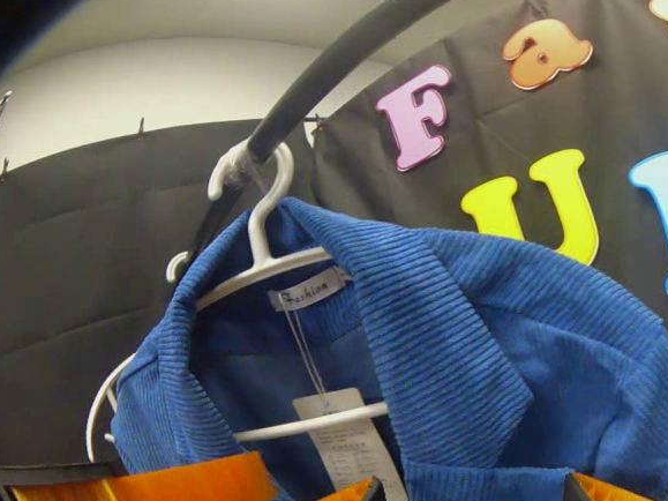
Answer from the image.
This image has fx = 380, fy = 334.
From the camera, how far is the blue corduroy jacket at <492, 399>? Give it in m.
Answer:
about 0.132 meters
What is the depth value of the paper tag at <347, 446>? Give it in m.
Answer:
about 0.191 meters
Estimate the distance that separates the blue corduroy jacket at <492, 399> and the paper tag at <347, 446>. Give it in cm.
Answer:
about 10.4 centimeters
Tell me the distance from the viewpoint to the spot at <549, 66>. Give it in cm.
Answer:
about 66.7 centimeters
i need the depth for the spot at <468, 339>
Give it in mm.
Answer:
about 141 millimeters
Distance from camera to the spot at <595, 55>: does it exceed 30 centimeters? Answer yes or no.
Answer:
yes
